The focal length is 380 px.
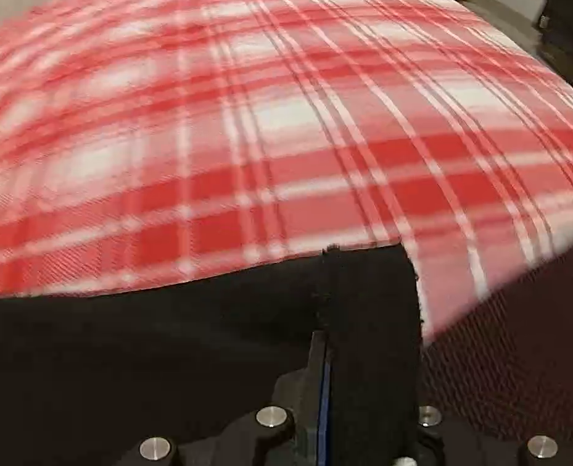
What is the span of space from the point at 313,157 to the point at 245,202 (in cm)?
5.8

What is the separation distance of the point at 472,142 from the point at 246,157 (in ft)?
0.551

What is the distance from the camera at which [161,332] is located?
0.194 metres

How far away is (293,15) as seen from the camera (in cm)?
44.5

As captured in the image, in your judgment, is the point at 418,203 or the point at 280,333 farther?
the point at 418,203

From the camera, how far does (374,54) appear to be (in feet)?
1.153

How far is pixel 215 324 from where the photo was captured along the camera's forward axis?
195 mm

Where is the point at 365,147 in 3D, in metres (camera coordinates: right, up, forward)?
(0.055, 0.061, 0.260)

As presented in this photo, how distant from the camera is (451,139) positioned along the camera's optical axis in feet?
0.849

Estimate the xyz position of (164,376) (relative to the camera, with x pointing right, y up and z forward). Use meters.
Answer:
(-0.065, -0.073, 0.181)

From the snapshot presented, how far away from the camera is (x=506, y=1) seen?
1.869 meters

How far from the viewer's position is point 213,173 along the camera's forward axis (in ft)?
0.846

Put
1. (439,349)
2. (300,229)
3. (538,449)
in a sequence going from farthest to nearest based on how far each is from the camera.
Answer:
(300,229), (439,349), (538,449)

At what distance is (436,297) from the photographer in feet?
0.614

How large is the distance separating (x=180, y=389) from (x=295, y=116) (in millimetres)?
214

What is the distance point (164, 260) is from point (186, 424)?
9.6cm

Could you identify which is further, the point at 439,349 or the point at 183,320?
the point at 183,320

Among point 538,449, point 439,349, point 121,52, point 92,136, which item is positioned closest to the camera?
point 538,449

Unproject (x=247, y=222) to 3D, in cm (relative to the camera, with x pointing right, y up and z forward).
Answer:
(-2.4, 0.6, 22.8)

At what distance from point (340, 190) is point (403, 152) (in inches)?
2.29

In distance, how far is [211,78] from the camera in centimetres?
34.8

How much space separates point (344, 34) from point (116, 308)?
365mm
